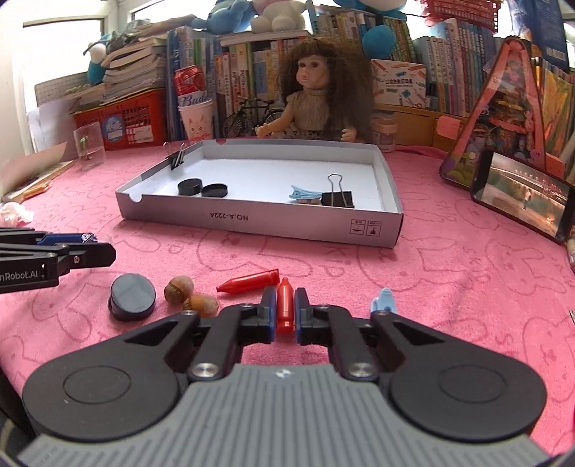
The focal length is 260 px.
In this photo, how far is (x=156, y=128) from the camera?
588mm

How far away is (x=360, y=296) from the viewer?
0.586 ft

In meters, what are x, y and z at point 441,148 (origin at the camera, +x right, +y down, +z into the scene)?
(0.326, -0.167, 0.471)

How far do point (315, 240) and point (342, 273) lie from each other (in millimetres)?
46

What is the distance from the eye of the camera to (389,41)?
0.416 metres

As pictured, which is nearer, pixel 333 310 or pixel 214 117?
pixel 333 310

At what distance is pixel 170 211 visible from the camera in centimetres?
25.2

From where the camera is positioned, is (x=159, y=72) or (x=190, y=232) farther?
(x=159, y=72)

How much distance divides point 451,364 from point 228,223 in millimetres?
218

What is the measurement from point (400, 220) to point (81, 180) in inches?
22.33

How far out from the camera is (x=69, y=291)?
0.175 meters

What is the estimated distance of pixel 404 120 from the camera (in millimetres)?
476

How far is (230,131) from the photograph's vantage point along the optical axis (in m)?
0.585

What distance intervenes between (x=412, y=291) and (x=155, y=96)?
65.9cm

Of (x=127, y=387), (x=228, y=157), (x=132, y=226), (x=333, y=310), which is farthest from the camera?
(x=228, y=157)

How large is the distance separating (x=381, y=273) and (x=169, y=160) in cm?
32.4

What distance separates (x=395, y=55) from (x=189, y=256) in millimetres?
558

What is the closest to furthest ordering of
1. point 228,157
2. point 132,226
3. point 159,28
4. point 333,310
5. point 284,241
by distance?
1. point 333,310
2. point 284,241
3. point 132,226
4. point 228,157
5. point 159,28

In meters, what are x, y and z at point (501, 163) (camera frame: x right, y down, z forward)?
(0.292, -0.088, 0.264)

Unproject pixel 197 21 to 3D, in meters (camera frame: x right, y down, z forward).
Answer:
(-0.214, -0.515, 0.492)

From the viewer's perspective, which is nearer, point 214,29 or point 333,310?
point 333,310

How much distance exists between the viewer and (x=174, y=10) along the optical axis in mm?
619

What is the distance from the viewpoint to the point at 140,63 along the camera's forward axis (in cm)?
49.8
